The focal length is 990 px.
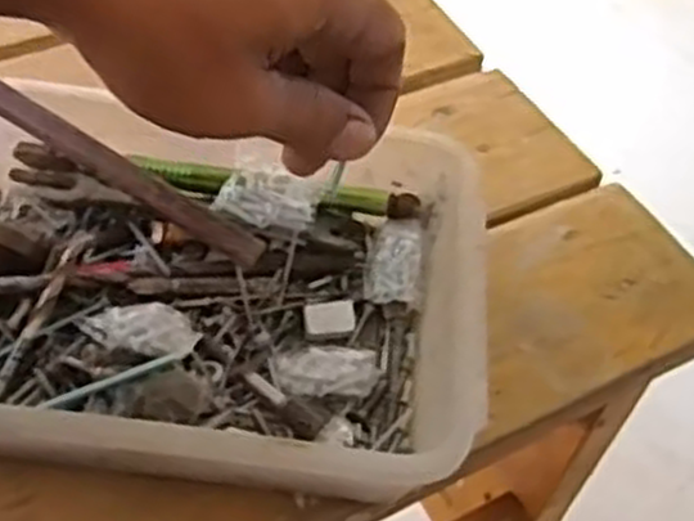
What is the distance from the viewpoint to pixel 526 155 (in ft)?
1.672

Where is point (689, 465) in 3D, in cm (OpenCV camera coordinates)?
(31.8, 19.0, 91.0)

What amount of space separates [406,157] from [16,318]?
176 millimetres

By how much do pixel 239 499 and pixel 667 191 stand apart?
0.892 meters

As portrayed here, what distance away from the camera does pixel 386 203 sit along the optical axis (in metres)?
0.435

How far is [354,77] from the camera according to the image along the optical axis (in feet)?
1.222

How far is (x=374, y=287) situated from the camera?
41.2 cm

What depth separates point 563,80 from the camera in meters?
1.210

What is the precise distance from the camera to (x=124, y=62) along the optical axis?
0.299 meters

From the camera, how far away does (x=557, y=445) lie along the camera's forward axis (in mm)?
506

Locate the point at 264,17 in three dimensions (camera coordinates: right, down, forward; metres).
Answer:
(-0.025, -0.073, 0.308)

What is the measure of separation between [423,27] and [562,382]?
0.254 meters

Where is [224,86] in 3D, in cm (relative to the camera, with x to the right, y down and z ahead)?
(-3.8, -5.3, 31.0)

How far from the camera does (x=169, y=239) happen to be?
0.413 meters

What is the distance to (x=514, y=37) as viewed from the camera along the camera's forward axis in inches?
48.99
